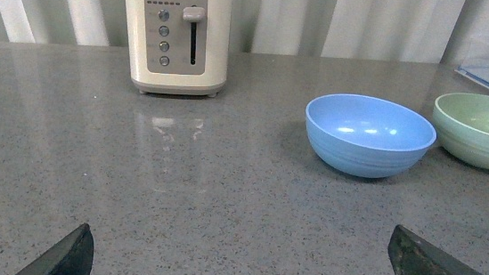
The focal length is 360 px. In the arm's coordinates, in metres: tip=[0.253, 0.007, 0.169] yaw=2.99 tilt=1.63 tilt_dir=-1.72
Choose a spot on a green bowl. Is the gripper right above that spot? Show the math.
Green bowl: pixel (468, 144)
Going straight down, the gripper lands: below the image
Error right in the image ≈ 0.292 m
Error up in the image ≈ 0.279 m
Image right, in the arm's axes = (cos(yaw), sin(yaw)) = (cos(2.99), sin(2.99)) = (-0.989, 0.151)
Image up, in the arm's axes = (-sin(yaw), cos(yaw)) = (-0.151, -0.989)
Move = error right · image right + error up · image up = 0.292 · (-0.989, 0.151) + 0.279 · (-0.151, -0.989) = (-0.331, -0.232) m
New position = tip + move = (0.253, 0.007) + (-0.331, -0.232) = (-0.078, -0.225) m
Length of the move = √((-0.331)² + (-0.232)²) = 0.404 m
Lined up (within 0.02 m)? 0.404 ≥ 0.02, so no
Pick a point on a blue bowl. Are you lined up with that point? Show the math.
Blue bowl: pixel (370, 137)
Going straight down, the gripper lands: below the image
Error right in the image ≈ 0.198 m
Error up in the image ≈ 0.318 m
Image right, in the arm's axes = (cos(yaw), sin(yaw)) = (cos(2.99), sin(2.99)) = (-0.989, 0.151)
Image up, in the arm's axes = (-sin(yaw), cos(yaw)) = (-0.151, -0.989)
Move = error right · image right + error up · image up = 0.198 · (-0.989, 0.151) + 0.318 · (-0.151, -0.989) = (-0.244, -0.285) m
New position = tip + move = (0.253, 0.007) + (-0.244, -0.285) = (0.009, -0.278) m
Length of the move = √((-0.244)² + (-0.285)²) = 0.375 m
Lined up (within 0.02 m)? 0.375 ≥ 0.02, so no
